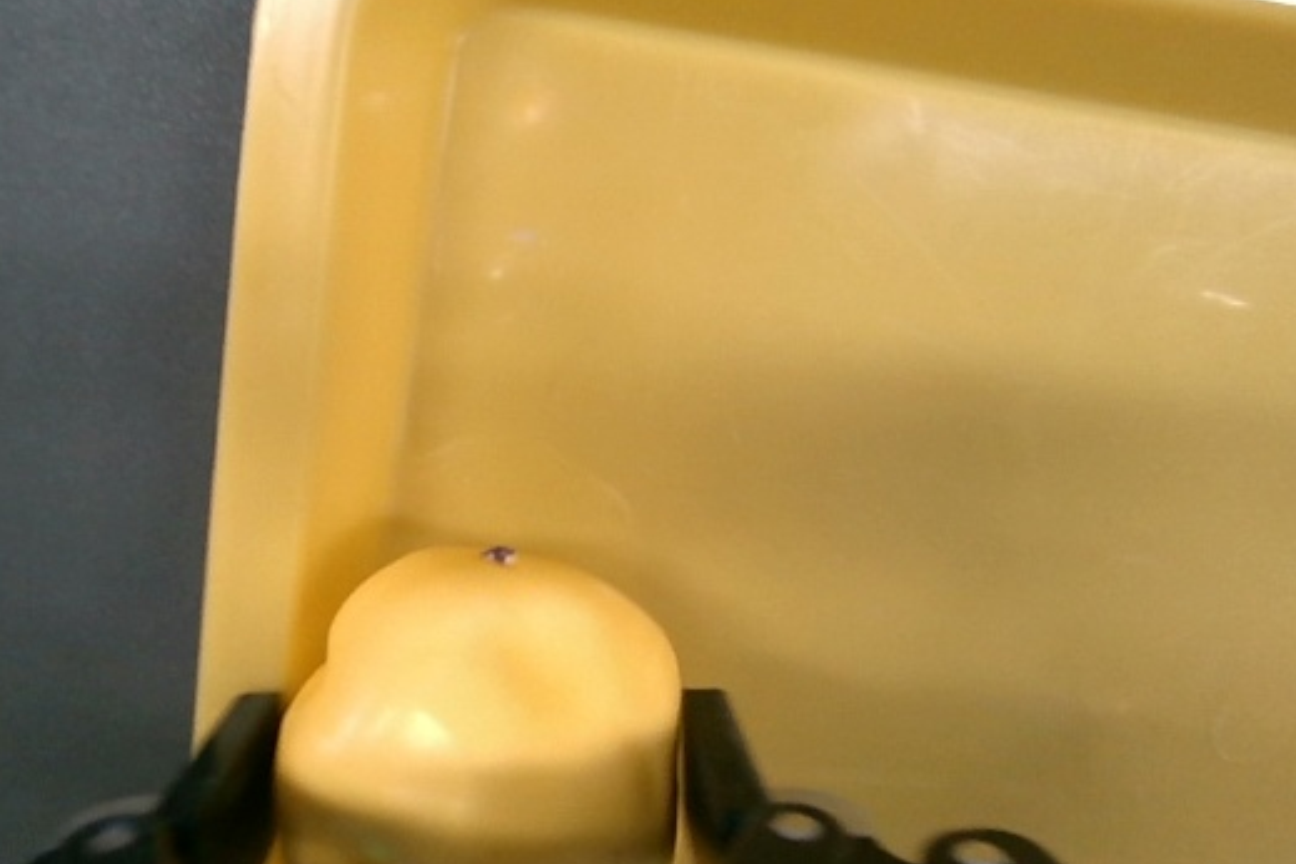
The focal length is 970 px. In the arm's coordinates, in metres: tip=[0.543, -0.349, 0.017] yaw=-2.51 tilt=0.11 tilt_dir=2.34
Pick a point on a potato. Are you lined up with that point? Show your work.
Potato: at (480, 740)
Spot straight below the gripper: (483, 776)
Error right in the image ≈ 0.002 m
Error up in the image ≈ 0.025 m
Image right, in the arm's axes = (cos(yaw), sin(yaw)) = (cos(-2.51), sin(-2.51)) = (-0.807, -0.590)
Image up, in the arm's axes = (-sin(yaw), cos(yaw)) = (0.590, -0.807)
Move = error right × image right + error up × image up = 0.002 × (-0.807, -0.590) + 0.025 × (0.590, -0.807) = (0.013, -0.021) m
Target = tip + move = (0.543, -0.349) + (0.013, -0.021) = (0.556, -0.370) m
Length of the move = √(0.013² + (-0.021)²) = 0.025 m
Lined up (within 0.02 m)? 0.025 ≥ 0.02, so no
